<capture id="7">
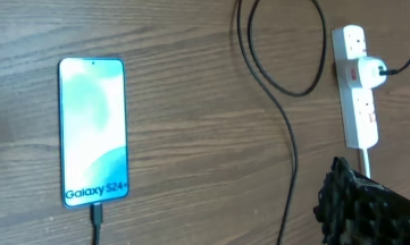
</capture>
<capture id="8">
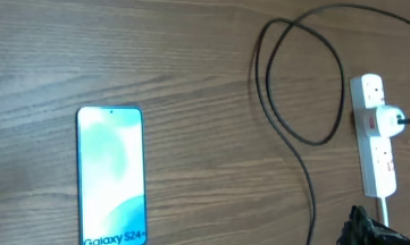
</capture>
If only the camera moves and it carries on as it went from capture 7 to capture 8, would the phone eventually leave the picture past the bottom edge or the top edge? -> the bottom edge
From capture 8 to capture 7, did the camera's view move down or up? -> down
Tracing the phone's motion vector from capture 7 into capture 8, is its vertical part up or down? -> down
